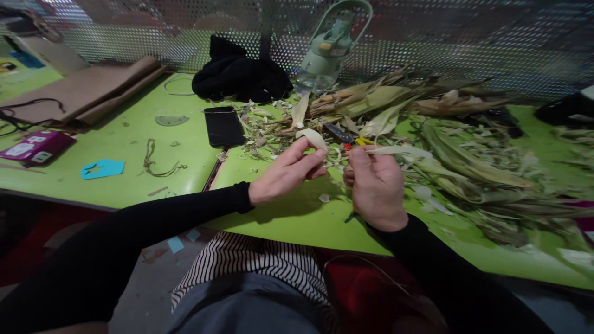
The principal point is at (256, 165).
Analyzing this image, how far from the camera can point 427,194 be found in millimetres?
259

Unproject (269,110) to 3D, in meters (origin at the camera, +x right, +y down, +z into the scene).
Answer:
(0.036, -0.198, 0.398)

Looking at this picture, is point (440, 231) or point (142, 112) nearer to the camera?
point (440, 231)

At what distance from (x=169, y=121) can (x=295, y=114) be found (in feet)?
1.024

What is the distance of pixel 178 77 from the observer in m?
0.486

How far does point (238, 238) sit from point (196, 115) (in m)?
0.504

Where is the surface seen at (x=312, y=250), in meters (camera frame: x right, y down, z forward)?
(0.193, 0.388, 0.512)

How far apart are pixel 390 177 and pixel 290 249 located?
45.1 cm

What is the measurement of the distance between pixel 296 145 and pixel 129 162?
1.104 feet

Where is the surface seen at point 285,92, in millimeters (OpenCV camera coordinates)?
(88, -295, 448)

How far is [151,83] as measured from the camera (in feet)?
1.513

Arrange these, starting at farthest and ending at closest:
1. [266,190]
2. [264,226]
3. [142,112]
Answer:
[142,112] → [264,226] → [266,190]

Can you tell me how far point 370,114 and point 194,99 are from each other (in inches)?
19.35

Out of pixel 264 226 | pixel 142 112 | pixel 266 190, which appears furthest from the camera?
pixel 142 112

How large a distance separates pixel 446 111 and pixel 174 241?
1415 millimetres

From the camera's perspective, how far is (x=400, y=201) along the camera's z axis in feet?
0.540

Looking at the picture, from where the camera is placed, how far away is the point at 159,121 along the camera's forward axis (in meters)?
0.374

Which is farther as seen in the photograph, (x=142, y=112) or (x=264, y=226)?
(x=142, y=112)

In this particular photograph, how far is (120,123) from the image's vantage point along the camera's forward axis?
0.371 meters

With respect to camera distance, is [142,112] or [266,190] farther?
[142,112]

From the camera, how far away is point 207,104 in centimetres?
41.4

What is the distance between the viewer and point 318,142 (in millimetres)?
188

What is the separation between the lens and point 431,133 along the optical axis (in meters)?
0.329
